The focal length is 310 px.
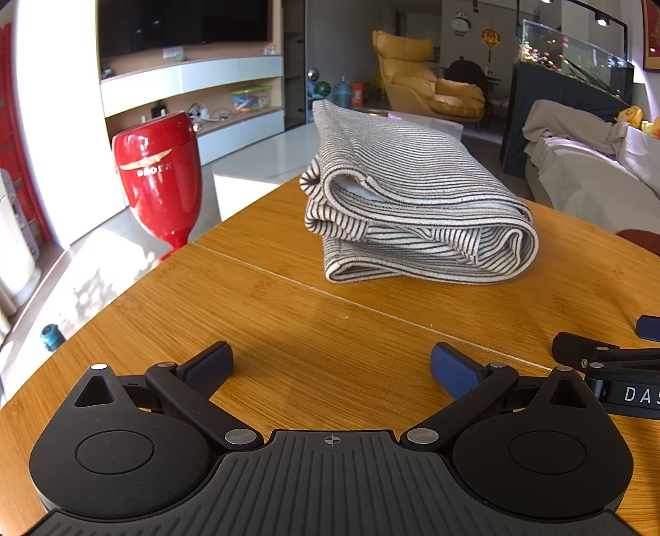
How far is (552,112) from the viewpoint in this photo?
141.5 cm

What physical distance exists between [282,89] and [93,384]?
2914mm

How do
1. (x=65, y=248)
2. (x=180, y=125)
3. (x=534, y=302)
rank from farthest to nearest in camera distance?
1. (x=65, y=248)
2. (x=180, y=125)
3. (x=534, y=302)

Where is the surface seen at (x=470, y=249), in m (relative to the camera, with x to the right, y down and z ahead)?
(0.086, -0.014, 0.177)

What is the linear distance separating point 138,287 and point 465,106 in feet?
7.751

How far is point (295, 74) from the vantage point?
2558 millimetres

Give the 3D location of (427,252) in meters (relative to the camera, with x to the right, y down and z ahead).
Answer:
(0.066, -0.014, 0.205)

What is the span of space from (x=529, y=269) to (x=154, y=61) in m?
2.190

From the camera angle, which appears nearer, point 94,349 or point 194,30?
point 94,349

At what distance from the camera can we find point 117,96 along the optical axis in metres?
1.216

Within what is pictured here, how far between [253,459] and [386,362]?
0.366ft

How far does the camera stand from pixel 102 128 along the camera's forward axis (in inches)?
45.91

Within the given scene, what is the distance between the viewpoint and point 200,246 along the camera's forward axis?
9.46 inches

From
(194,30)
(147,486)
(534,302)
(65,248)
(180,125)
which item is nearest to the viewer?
(147,486)

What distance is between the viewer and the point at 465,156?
0.238 metres

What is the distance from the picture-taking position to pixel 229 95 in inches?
86.05

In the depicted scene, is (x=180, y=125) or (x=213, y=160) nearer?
(x=180, y=125)

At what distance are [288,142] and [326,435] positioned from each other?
962 mm

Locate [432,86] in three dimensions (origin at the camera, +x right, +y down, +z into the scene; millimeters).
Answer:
(835, -1526, 2097)

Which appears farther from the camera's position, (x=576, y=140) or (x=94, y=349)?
(x=576, y=140)

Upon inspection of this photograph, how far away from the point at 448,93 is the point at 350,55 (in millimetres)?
2244

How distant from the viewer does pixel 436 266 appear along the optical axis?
0.203m

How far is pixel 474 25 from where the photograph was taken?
3737 millimetres
